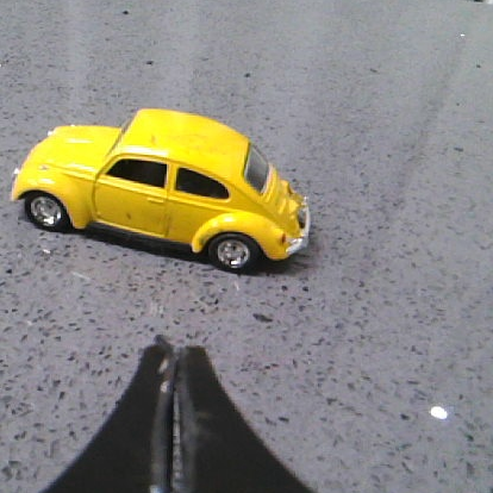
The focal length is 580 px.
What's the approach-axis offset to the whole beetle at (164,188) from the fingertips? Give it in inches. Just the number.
3.6
